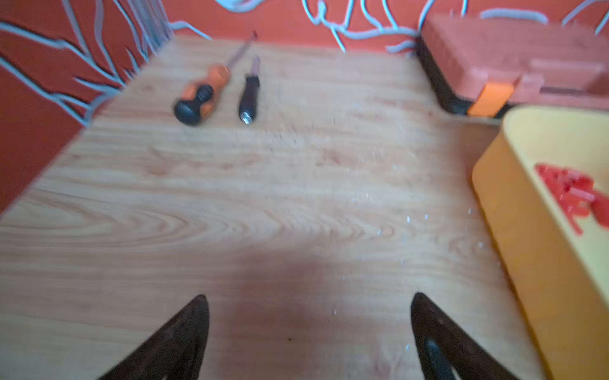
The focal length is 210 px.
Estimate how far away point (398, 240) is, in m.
0.194
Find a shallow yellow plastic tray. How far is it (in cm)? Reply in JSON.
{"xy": [557, 263], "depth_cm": 13.2}
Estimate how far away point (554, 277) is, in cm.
13.4
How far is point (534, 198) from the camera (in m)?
0.150
